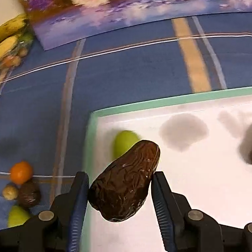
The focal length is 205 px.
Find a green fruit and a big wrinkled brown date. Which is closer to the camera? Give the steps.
Green fruit: at (124, 143), depth ≈ 22.3 cm
Big wrinkled brown date: at (124, 184), depth ≈ 10.9 cm
Depths: 10.9 < 22.3
Closer to the camera: big wrinkled brown date
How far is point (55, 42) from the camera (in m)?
0.421
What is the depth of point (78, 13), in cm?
36.7
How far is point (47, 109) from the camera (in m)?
0.337
